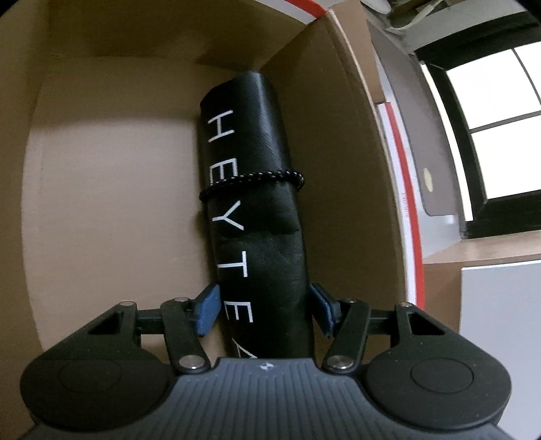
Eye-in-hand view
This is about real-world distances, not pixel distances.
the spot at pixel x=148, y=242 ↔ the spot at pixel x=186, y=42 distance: 15.0 cm.
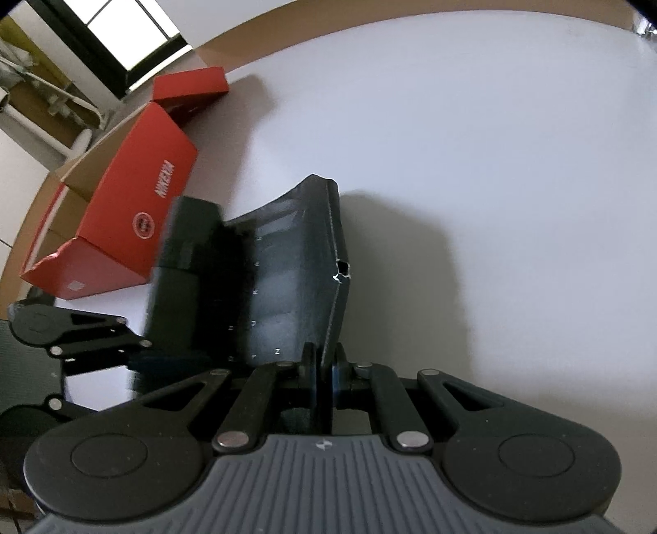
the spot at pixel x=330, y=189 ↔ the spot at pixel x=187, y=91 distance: 34.8 cm.
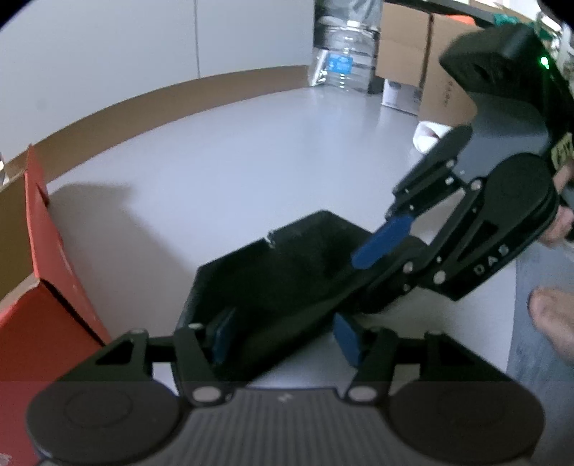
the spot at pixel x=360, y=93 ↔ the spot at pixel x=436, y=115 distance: 33.9 cm.
